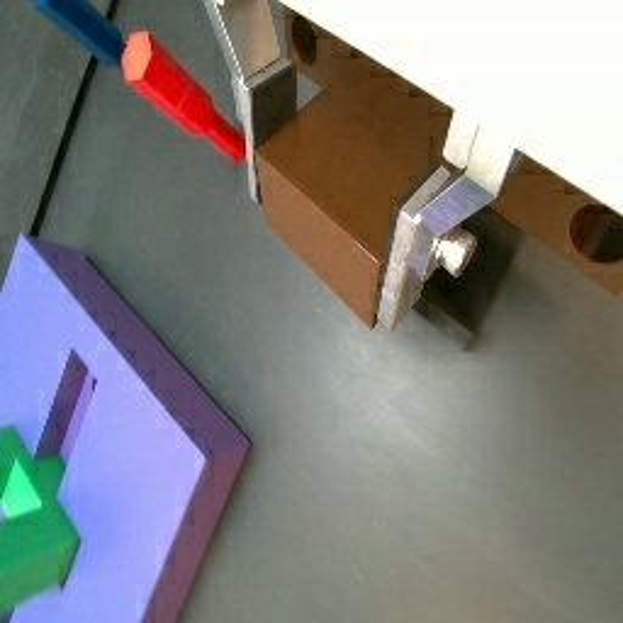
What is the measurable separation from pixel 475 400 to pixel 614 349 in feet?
0.225

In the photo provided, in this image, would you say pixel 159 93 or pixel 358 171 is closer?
pixel 358 171

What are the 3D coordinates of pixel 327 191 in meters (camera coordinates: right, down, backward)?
(0.009, -0.035, -0.143)

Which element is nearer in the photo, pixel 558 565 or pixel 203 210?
pixel 558 565

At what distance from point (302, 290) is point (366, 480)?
0.102 m

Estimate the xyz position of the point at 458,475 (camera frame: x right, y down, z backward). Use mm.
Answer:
(88, 69, -217)

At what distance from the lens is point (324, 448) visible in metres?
0.250

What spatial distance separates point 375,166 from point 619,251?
10.1cm

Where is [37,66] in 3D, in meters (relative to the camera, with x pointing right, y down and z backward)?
(-0.250, -0.174, -0.355)

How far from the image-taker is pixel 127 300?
1.093ft

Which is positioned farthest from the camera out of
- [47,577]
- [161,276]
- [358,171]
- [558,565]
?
[161,276]

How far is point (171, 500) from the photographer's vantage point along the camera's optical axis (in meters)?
0.232

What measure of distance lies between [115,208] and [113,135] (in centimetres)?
5.5

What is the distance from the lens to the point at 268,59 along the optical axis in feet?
0.482

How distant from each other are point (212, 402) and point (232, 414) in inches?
0.62

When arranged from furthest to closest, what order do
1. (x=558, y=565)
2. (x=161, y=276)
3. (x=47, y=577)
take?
(x=161, y=276)
(x=47, y=577)
(x=558, y=565)

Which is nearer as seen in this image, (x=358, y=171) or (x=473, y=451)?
(x=358, y=171)

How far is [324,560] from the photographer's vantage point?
0.245 meters

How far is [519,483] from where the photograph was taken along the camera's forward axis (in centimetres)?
20.4

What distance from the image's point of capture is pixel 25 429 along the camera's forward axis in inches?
11.55

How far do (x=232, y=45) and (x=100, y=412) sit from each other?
0.689ft

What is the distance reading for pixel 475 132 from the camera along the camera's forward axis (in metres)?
0.092

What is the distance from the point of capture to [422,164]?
150 mm
